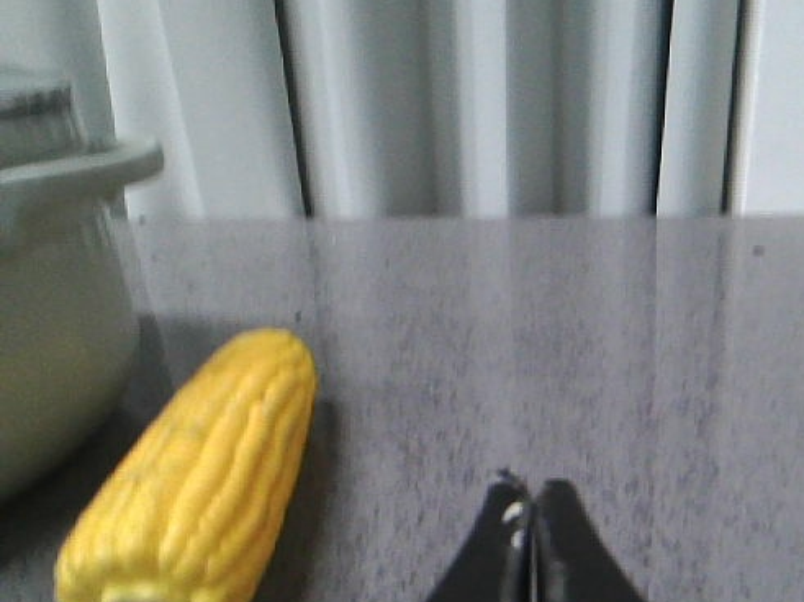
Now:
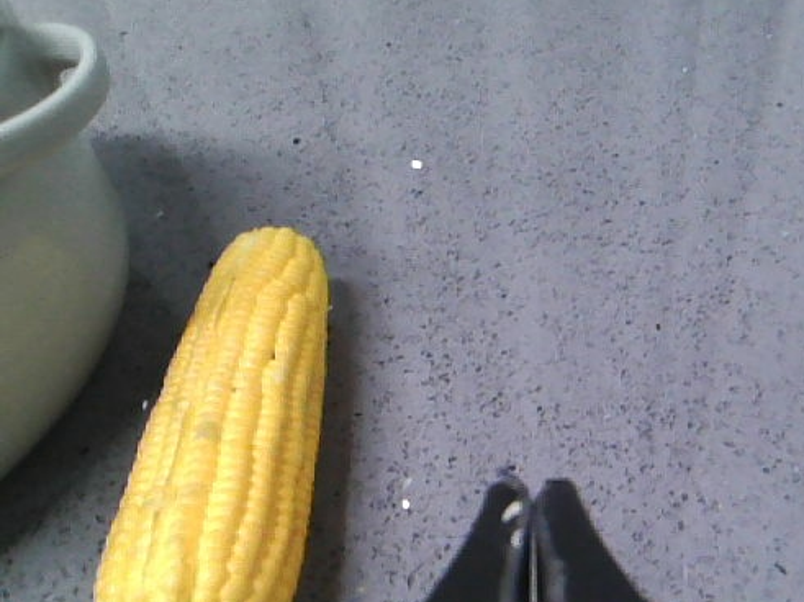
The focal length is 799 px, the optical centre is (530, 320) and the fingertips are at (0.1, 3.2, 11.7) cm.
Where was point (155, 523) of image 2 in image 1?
[134, 489]
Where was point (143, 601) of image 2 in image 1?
[111, 539]
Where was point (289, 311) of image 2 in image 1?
[280, 375]
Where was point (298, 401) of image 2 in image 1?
[282, 433]
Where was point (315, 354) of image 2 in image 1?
[300, 412]
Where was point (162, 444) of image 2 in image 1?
[151, 442]
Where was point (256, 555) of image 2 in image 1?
[227, 521]
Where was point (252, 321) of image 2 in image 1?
[246, 375]
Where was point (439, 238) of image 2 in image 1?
[420, 373]
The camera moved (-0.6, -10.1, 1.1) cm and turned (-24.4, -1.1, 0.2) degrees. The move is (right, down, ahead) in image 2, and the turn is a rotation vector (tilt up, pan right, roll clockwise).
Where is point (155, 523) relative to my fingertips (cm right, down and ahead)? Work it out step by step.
In image 1: (134, 489)
Lens distortion: small
With the camera's turn undone = (134, 489) rotated by (24.4, 1.1, -0.2) degrees = (152, 145)
Disparity in y = 145 − 523 = -378 px
Pixels from centre = 145 − 320 = -175 px
Depth = (focal length × move down − pixels from centre × move ahead) ÷ disparity = (799 × (-10.1) − (-175) × 1.1) ÷ (-378) = (-8069.9 − (-192.5)) ÷ (-378) = -7877.4 ÷ (-378) = 20.8 cm
Right of the camera = (x − centre x) × depth ÷ focal length = (155 − 530) × 20.8 ÷ 799 = -9.8 cm
Down from the camera = (y − centre y) × depth ÷ focal length = (523 − 320) × 20.8 ÷ 799 = 5.3 cm
Offset = (right, down, depth) − fingertips = (-9.8, 5.3, 20.8) − (0.1, 3.2, 11.7) = (-9.9, 2.1, 9.1) cm
If I closed now, would that point be between the fingertips? no
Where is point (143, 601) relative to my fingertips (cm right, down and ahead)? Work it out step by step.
In image 1: (111, 539)
Lens distortion: small
With the camera's turn undone = (111, 539) rotated by (24.4, 1.1, -0.2) degrees = (140, 193)
Disparity in y = 193 − 601 = -408 px
Pixels from centre = 193 − 320 = -127 px
Depth = (focal length × move down − pixels from centre × move ahead) ÷ disparity = (799 × (-10.1) − (-127) × 1.1) ÷ (-408) = (-8069.9 − (-139.7)) ÷ (-408) = -7930.2 ÷ (-408) = 19.4 cm
Right of the camera ≈ -9.3 cm
Down from the camera ≈ 6.7 cm
Offset = (right, down, depth) − fingertips = (-9.3, 6.7, 19.4) − (0.1, 3.2, 11.7) = (-9.4, 3.5, 7.7) cm
If I closed now, would that point be between the fingertips? no
